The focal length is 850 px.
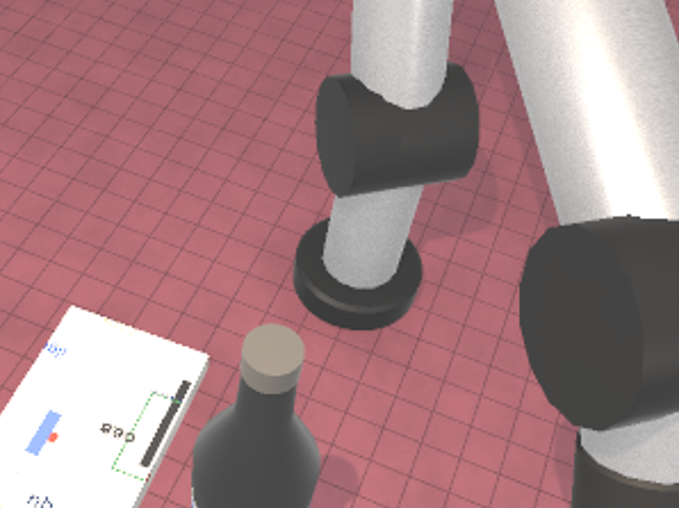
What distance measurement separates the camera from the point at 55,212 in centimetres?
83.4

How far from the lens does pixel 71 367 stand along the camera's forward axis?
0.698 meters

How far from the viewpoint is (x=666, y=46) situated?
0.403 m

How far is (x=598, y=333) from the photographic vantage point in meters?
0.364

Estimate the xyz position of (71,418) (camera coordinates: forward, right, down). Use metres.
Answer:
(0.667, -0.217, 0.132)

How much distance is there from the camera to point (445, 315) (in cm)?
82.2

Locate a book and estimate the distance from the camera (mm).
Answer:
(85, 429), 662 mm

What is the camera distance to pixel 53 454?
0.644 m

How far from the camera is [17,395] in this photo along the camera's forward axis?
673 mm

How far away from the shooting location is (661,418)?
37.8 cm
